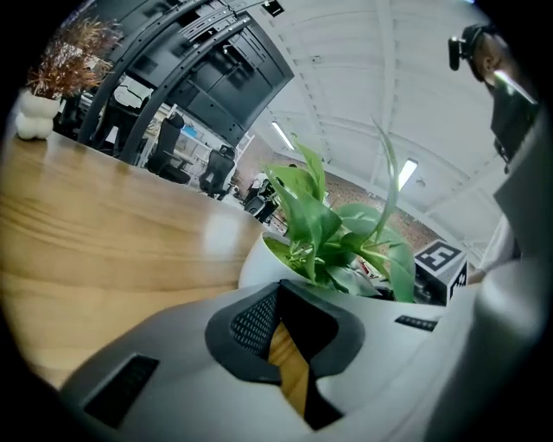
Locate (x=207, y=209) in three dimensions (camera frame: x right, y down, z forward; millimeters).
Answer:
(-202, -33, 352)

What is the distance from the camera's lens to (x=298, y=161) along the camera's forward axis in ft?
14.219

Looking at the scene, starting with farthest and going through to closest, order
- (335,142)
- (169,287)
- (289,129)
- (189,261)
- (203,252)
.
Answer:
(289,129) > (335,142) > (203,252) > (189,261) > (169,287)

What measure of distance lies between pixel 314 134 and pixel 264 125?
159.6 centimetres

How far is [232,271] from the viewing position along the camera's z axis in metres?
0.191

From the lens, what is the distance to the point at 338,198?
3864mm

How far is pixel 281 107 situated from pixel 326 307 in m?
4.060

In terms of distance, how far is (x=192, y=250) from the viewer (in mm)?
174

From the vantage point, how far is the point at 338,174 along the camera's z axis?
3982 mm

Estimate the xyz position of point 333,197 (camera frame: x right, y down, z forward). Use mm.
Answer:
(1781, -743, 3913)

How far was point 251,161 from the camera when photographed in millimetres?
4110

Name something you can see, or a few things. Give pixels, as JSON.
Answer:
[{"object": "pot wall", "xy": [260, 260]}]

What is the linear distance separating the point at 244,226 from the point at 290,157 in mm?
4676

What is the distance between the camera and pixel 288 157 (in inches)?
176.11

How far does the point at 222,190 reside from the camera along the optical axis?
7.211 ft

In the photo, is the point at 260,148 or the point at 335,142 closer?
the point at 335,142

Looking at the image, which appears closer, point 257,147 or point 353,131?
point 353,131

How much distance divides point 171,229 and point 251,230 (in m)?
0.256
